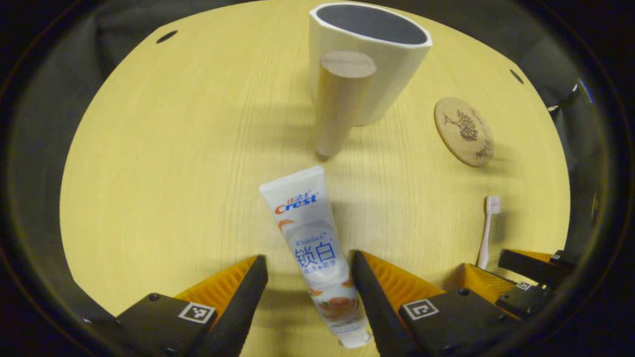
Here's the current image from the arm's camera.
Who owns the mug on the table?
I can't tell from the photo who owns it.

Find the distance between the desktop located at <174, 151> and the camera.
around 147 millimetres

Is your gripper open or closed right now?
It's open, around a tube.

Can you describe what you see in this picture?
On a light wooden table there are a white mug with a wooden handle, a round wooden coaster, a toothbrush and a tube of Crest toothpaste lying between black and orange gripper fingers.

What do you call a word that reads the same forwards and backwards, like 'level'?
A word like that is called a palindrome.

